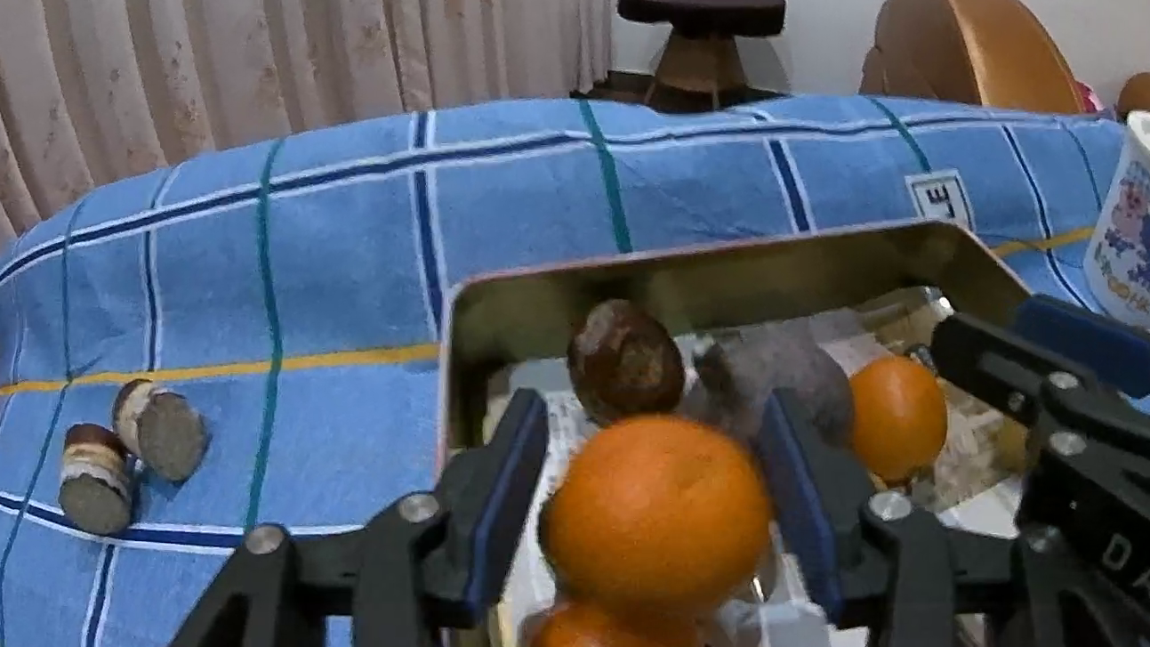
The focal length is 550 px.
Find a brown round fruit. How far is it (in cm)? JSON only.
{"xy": [625, 359], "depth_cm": 16.6}
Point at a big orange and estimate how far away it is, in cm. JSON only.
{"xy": [659, 515], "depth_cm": 7.7}
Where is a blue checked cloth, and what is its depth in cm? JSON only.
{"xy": [312, 262], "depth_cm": 19.5}
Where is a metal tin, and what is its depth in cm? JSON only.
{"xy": [741, 270], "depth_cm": 19.3}
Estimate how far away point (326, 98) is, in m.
1.038
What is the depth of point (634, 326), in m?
0.172
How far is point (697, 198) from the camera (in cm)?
22.0
